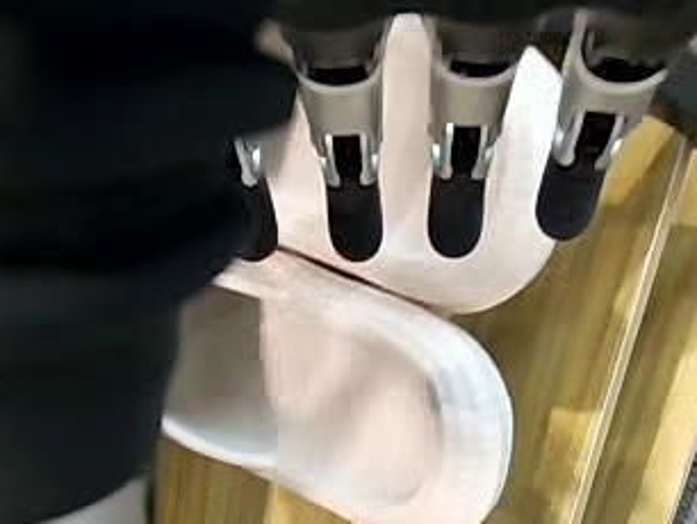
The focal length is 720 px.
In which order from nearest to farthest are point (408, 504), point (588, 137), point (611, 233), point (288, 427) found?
point (588, 137), point (408, 504), point (288, 427), point (611, 233)

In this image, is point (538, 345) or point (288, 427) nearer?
point (288, 427)

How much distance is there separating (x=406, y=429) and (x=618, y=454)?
0.38 meters

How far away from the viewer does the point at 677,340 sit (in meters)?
0.55

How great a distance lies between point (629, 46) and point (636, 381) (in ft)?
1.62

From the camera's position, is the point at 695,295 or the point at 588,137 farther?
the point at 695,295

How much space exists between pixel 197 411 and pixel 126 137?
0.842ft

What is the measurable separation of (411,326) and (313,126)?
0.12m

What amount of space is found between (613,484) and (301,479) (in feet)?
1.25

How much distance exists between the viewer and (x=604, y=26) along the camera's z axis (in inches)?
4.31

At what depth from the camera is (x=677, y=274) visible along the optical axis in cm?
54.7

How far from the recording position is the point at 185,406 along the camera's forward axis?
11.48 inches

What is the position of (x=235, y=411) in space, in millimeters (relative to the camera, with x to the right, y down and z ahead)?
(-48, 64, 298)

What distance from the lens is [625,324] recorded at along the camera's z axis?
398 millimetres

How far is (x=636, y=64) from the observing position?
122mm

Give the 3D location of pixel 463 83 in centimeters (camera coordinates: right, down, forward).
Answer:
(2.0, -3.1, 13.6)

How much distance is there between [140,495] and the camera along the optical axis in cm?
6.1

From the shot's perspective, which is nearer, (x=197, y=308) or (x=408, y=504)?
(x=408, y=504)

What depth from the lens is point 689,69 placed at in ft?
1.06

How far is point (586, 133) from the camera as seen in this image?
0.14m

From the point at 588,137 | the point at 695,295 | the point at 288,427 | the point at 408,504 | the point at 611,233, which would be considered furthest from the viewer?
the point at 695,295

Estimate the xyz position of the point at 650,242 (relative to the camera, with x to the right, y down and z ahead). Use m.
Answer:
(0.161, -0.008, 0.397)
